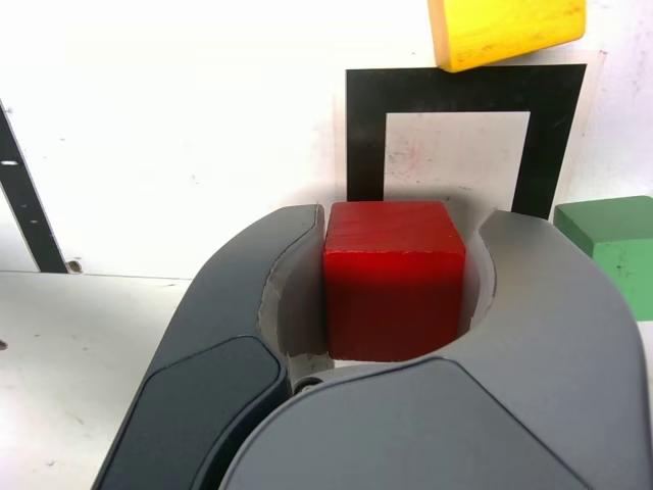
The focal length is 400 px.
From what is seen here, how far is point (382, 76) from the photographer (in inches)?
6.70

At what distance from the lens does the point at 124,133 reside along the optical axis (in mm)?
195

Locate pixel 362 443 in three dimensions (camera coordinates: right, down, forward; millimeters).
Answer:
(5, 26, 53)

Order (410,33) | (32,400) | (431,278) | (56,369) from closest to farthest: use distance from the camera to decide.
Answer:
(431,278)
(410,33)
(56,369)
(32,400)

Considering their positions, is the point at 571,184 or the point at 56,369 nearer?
the point at 571,184

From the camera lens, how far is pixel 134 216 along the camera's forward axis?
217mm

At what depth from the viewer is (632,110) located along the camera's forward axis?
0.17 meters

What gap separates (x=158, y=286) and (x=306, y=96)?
14.2 cm

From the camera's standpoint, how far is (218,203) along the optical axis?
0.680 ft

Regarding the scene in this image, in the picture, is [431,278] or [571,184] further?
[571,184]

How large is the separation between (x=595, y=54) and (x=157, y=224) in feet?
0.71

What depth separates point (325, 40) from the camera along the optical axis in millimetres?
166

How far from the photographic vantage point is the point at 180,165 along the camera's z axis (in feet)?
0.66

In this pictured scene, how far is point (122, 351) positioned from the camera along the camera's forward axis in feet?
0.88

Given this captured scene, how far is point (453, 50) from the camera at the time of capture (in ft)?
0.42

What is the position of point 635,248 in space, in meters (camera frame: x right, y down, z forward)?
(0.120, 0.001, 0.151)

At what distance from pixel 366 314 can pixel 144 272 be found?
16.6cm

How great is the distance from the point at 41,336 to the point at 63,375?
3.6 centimetres

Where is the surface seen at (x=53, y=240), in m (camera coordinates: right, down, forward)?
(-0.157, -0.003, 0.230)

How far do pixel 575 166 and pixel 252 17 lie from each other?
156 millimetres

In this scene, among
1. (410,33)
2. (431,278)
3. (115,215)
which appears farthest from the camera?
(115,215)

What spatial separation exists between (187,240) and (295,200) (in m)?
0.07
